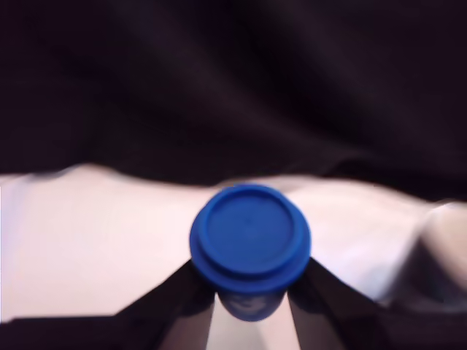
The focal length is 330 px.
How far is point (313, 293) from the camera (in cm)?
9.0
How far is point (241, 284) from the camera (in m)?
0.081
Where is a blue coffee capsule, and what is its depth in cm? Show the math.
Position in the image: (250, 240)
Opposite edges: (214, 286), (290, 200)
Size in the image = sqrt((290 - 214)^2 + (286 - 200)^2) = 115 px
Physical size: about 3.1 cm
Distance = focal length * physical size / size in the image = 330 * 3.1 / 115 = 8.9 cm
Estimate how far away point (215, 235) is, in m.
0.087
